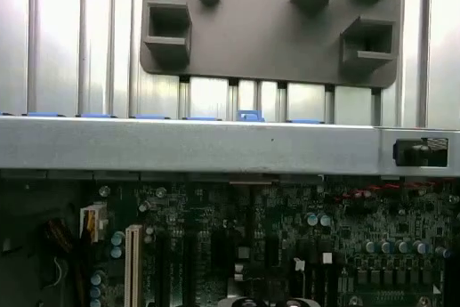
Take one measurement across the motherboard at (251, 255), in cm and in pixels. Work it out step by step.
Actual span ≈ 28.3 cm
Edges: (92, 257), (458, 254)
Span in the image = √((458 - 92)² + (257 - 254)²) = 366 px
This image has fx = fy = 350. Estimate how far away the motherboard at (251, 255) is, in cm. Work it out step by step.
Distance = focal length × actual span / span in the image = 350 × 28.3 / 366 = 27.1 cm
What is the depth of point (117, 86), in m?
0.278
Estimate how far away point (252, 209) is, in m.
0.267
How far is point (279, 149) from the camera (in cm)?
11.7
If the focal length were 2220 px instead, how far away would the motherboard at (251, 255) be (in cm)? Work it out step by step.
Distance = focal length × actual span / span in the image = 2220 × 28.3 / 366 = 171.7 cm
